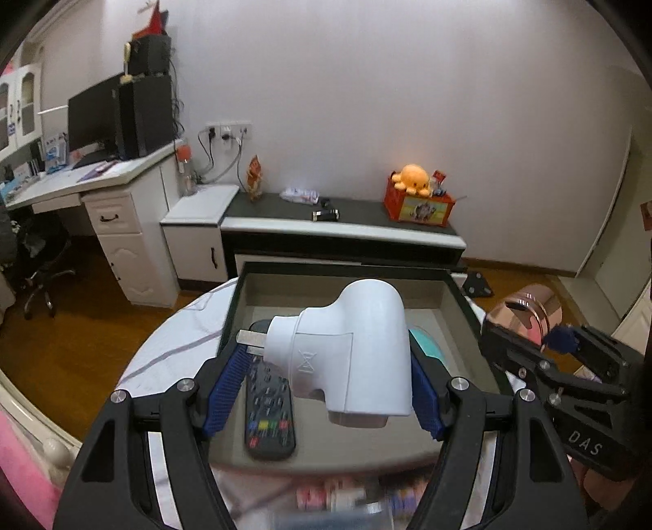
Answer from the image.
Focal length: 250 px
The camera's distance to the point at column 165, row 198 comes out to 99.0 centimetres.
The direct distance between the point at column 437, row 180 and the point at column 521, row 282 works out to 125.8 centimetres.
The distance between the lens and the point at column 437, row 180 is 124.0 centimetres.
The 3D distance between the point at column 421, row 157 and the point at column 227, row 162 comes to 104.6 centimetres.
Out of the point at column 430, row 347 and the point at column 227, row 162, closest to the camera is the point at column 430, row 347.
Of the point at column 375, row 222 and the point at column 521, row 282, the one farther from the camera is the point at column 521, row 282.
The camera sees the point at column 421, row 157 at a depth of 120.3 centimetres.
